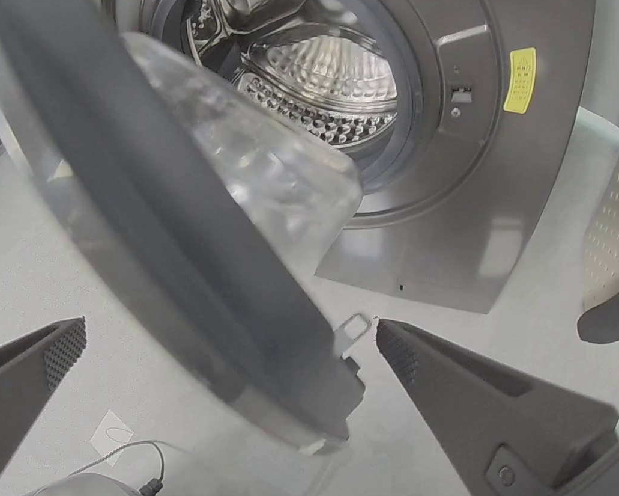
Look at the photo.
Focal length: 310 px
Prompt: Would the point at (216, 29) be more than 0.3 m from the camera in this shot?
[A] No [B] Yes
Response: B

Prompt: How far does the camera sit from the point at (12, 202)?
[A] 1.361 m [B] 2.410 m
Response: A

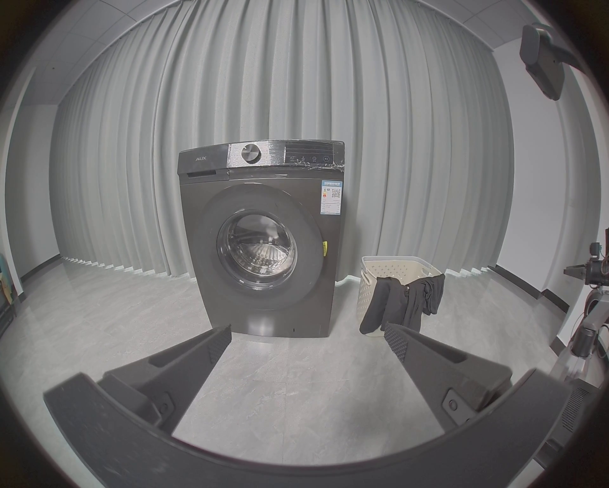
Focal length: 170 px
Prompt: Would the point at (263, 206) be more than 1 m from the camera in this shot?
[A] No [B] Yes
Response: A

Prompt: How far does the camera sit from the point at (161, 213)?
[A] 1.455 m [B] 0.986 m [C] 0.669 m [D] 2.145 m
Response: B

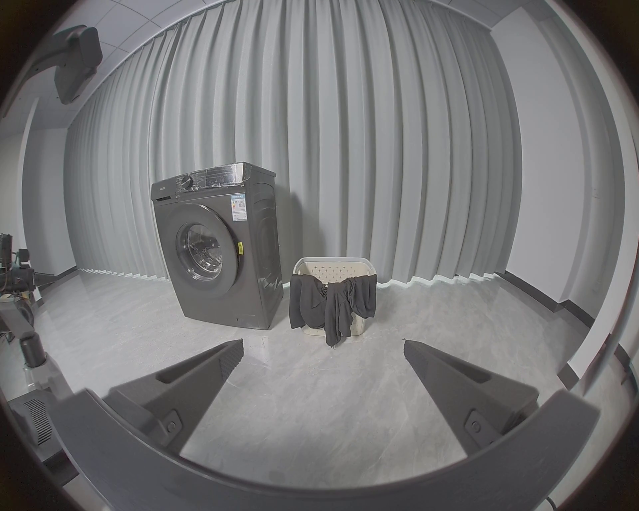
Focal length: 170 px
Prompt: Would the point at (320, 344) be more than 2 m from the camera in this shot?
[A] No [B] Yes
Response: A

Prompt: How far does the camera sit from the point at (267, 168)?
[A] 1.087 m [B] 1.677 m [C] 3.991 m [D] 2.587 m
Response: A

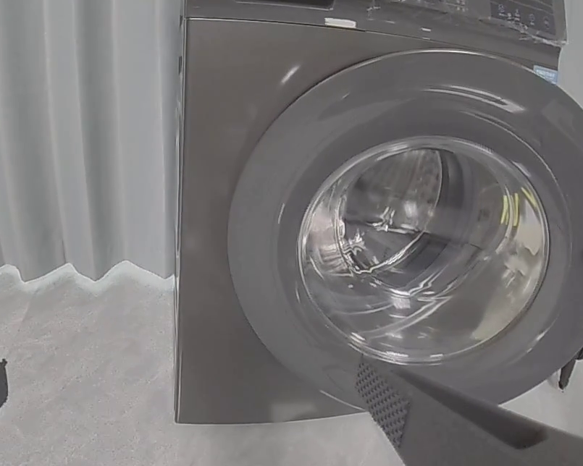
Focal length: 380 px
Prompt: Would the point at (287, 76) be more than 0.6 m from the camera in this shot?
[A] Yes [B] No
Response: B

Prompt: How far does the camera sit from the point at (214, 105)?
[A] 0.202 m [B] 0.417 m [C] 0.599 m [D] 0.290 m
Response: B

